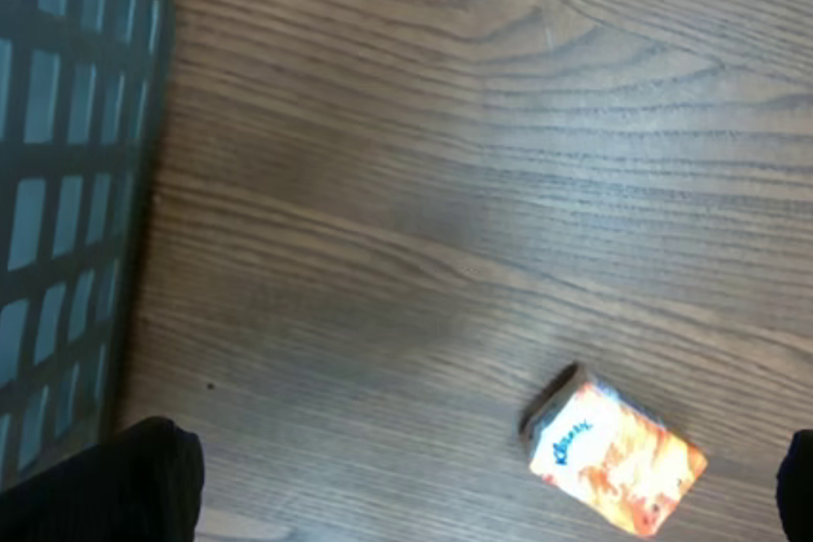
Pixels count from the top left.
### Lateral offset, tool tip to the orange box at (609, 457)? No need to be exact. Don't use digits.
Right sixty millimetres.

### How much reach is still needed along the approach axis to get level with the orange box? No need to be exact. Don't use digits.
One hundred forty-eight millimetres.

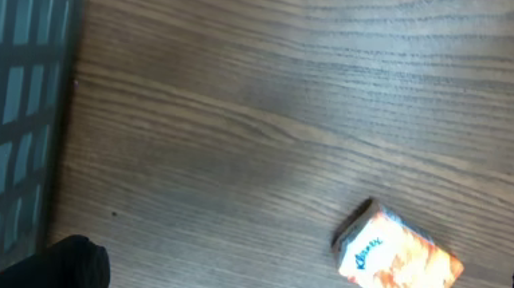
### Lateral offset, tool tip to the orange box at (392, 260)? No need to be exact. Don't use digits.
Right fifty-eight millimetres.

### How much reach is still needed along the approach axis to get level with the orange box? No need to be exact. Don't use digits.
One hundred forty-eight millimetres.

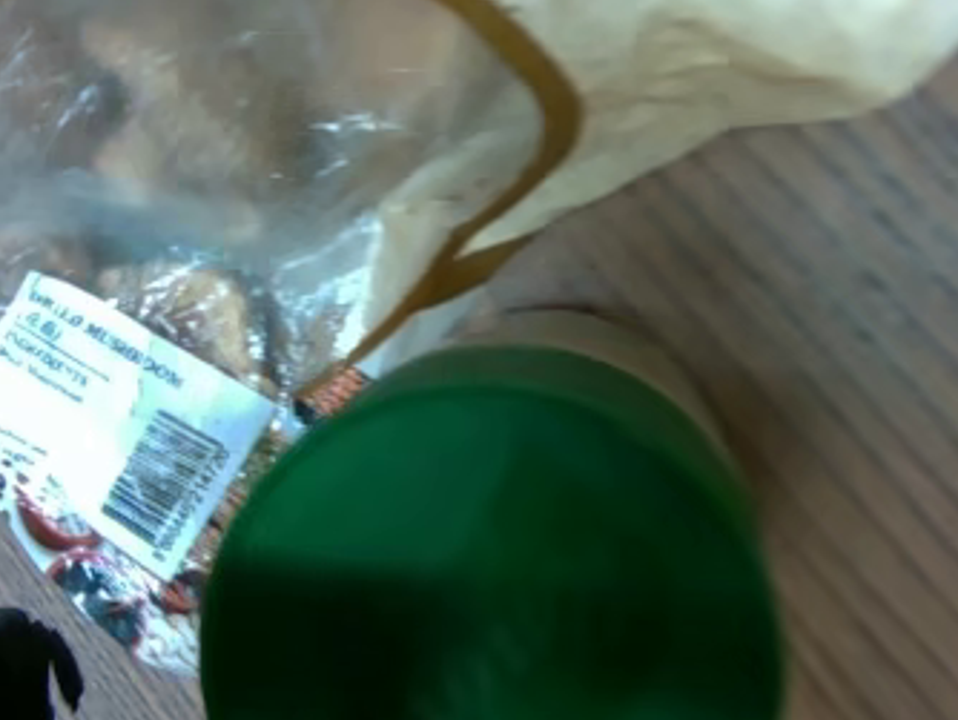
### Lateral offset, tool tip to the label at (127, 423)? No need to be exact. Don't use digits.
Left seventy-three millimetres.

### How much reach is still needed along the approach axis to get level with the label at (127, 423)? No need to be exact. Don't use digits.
Seventy millimetres.

